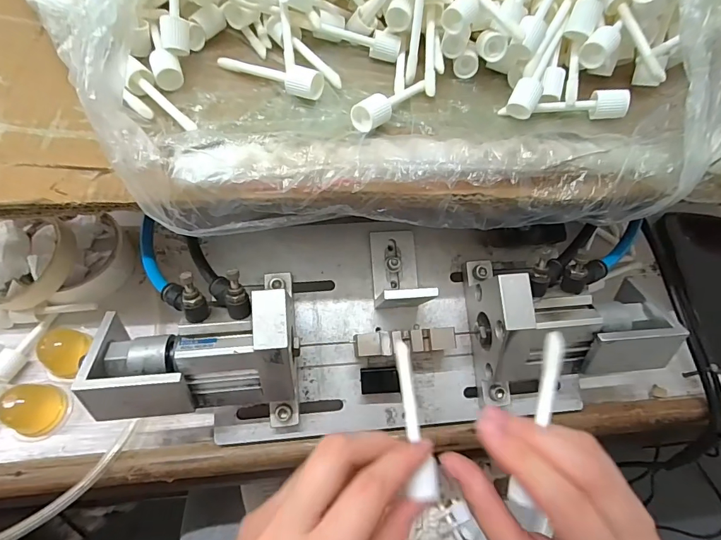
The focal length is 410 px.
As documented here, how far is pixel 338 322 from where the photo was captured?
31.9cm

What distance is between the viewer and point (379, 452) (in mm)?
199

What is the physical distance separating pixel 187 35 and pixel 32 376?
0.290 m

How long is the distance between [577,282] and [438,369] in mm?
117

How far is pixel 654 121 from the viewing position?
0.252 metres

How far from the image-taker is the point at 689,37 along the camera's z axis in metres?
0.233

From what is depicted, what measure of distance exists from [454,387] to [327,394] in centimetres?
9.8

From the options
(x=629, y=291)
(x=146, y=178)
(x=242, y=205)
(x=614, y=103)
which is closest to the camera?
(x=146, y=178)

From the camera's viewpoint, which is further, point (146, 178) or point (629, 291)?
point (629, 291)

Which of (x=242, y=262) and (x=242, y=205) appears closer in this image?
(x=242, y=205)

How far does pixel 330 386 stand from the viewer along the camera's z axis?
12.18 inches

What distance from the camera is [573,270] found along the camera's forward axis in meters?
0.273

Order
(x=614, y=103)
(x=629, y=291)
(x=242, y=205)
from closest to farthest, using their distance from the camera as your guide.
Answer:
1. (x=242, y=205)
2. (x=614, y=103)
3. (x=629, y=291)

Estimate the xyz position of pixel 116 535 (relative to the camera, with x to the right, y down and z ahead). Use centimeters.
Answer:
(-50.2, 54.7, 84.6)

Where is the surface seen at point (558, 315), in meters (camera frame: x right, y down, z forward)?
(0.130, 0.030, 0.271)

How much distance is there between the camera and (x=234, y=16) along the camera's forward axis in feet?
0.984

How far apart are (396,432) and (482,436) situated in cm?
13.3

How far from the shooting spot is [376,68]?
306 mm

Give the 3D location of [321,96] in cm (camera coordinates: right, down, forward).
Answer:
(-2.7, -11.9, 28.1)

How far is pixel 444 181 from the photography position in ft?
0.790

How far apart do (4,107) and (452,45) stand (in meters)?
0.311

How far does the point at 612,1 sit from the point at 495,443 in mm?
297

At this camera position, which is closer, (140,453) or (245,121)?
(245,121)
